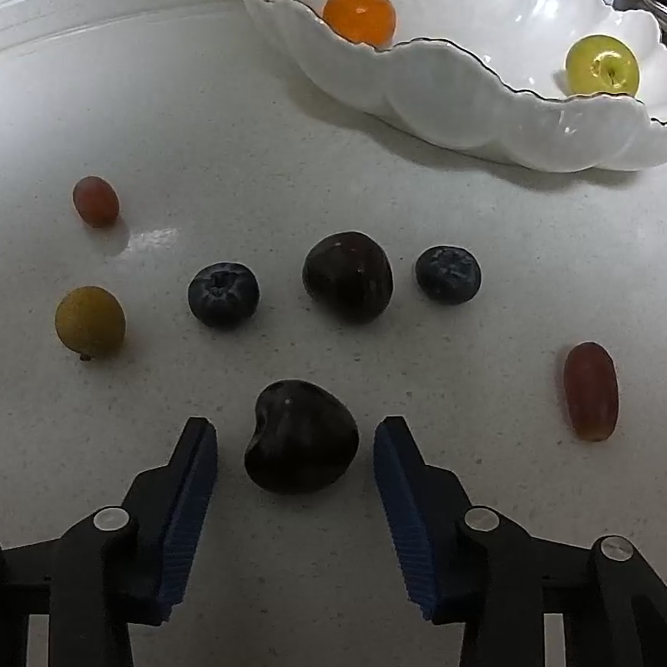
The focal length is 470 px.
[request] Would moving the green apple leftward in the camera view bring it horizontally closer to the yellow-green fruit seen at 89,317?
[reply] yes
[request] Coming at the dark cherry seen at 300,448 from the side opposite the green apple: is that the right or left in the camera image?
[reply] left
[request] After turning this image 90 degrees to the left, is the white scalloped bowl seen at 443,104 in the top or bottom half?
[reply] top
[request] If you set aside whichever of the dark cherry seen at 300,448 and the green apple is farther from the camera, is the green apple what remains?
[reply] no
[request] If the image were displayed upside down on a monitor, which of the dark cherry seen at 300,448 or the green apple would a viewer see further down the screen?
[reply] the green apple
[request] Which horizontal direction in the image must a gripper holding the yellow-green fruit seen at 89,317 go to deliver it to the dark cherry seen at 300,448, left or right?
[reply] right
